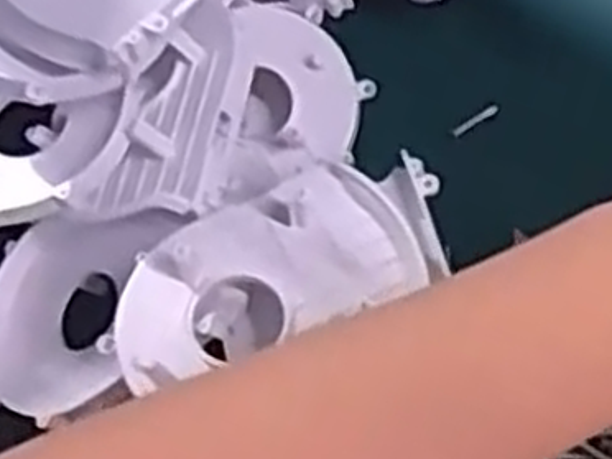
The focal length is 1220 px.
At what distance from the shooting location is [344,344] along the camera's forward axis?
276mm

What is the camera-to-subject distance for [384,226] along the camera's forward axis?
34.3 cm

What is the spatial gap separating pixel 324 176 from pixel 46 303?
96 mm

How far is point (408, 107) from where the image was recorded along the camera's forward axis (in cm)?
39.8

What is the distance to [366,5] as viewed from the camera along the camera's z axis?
405mm

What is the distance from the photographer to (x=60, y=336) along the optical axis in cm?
37.8

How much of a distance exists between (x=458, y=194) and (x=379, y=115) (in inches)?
1.45

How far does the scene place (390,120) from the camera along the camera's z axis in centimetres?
39.6

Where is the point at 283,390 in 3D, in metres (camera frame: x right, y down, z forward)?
(-0.004, 0.035, 0.272)

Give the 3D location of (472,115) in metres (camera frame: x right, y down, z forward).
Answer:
(0.056, -0.038, 0.402)

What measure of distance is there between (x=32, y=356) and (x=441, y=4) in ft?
0.569

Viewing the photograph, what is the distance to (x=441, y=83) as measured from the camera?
15.85 inches

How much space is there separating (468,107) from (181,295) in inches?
4.86

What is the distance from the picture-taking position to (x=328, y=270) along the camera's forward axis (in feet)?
1.109

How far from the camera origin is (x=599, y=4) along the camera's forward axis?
416 millimetres

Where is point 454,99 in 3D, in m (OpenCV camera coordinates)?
(0.050, -0.043, 0.402)

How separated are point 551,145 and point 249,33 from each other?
4.26 inches

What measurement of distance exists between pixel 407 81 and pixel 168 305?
116 mm
